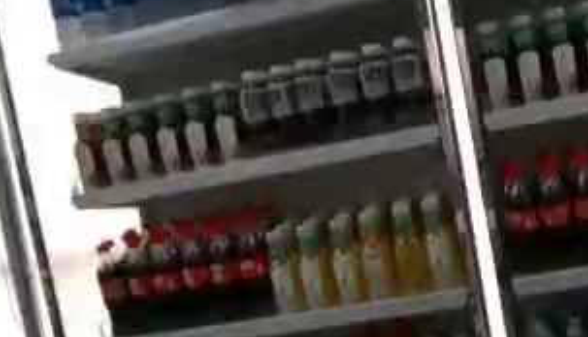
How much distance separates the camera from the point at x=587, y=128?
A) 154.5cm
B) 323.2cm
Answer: A
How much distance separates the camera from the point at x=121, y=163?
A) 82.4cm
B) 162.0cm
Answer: B
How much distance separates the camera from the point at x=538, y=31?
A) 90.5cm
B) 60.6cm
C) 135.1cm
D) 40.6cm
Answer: C
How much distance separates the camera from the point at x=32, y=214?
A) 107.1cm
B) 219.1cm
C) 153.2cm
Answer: C
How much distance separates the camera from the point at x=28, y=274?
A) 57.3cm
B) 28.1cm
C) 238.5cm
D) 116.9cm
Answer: C
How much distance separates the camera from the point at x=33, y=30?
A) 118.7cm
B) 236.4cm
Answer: B
